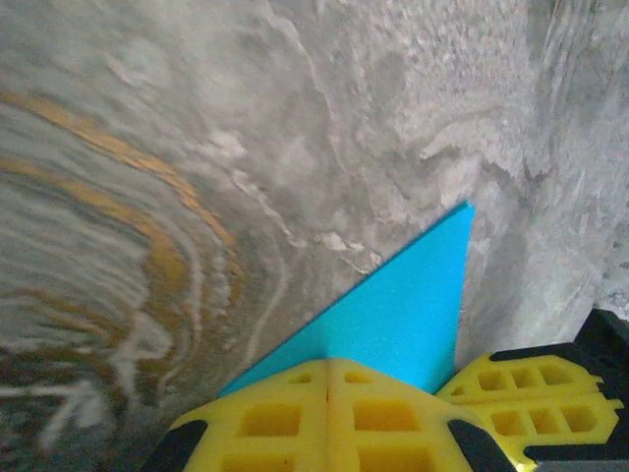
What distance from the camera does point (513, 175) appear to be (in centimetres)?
15.0

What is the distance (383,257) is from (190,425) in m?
0.058

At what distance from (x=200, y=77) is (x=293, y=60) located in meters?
0.017

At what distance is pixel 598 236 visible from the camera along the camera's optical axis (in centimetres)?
36.4

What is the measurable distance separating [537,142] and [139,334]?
16.4cm

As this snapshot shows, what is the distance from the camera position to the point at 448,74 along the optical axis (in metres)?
0.095

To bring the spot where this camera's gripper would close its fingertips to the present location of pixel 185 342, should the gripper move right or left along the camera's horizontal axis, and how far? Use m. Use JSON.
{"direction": "left", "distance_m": 0.023}

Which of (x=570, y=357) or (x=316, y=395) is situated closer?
(x=316, y=395)

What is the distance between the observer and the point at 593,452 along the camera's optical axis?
0.121m

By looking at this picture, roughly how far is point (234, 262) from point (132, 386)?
0.080 ft

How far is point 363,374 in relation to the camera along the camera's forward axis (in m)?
0.081

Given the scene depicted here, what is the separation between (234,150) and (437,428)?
54mm

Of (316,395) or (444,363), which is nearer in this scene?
(316,395)

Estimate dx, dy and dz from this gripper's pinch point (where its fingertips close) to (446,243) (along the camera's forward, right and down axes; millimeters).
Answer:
(29, 39, -33)

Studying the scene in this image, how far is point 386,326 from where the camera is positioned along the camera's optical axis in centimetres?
11.0

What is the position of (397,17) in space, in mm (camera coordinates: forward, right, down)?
(76, 16, -44)

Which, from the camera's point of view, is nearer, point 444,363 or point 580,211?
point 444,363

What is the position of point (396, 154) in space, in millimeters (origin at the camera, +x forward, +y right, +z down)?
(89, 18, -19)

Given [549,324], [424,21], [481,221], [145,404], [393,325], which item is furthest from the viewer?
[549,324]

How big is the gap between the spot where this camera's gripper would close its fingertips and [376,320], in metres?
0.022

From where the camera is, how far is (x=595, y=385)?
142 millimetres

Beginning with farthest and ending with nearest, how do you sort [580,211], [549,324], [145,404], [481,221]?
[549,324]
[580,211]
[481,221]
[145,404]

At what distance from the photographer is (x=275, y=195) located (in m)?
0.067

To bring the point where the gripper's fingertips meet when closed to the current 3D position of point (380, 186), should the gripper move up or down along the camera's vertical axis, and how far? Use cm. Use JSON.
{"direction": "up", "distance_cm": 4.7}

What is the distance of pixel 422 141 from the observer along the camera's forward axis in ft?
0.314

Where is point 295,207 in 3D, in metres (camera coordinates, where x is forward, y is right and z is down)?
(0.072, -0.004, -0.005)
